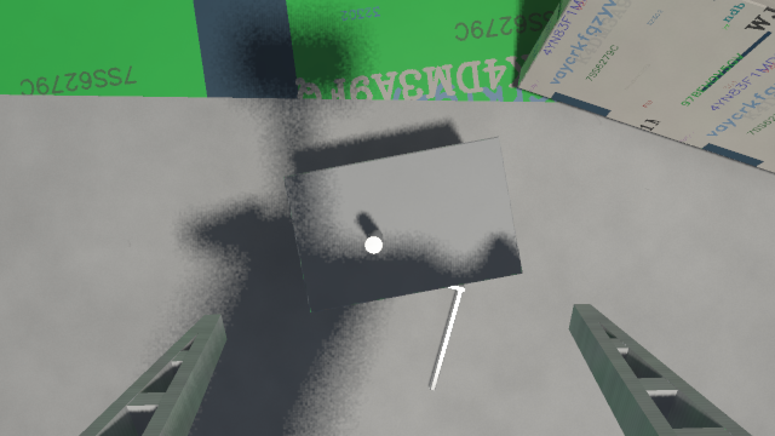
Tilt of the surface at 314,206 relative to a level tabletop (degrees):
0 deg
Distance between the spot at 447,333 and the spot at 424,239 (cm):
8.6 cm
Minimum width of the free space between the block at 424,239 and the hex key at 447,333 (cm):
0.6 cm
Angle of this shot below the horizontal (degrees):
87 deg
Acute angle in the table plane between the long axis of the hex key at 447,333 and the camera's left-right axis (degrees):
75 deg
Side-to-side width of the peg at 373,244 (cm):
0.5 cm
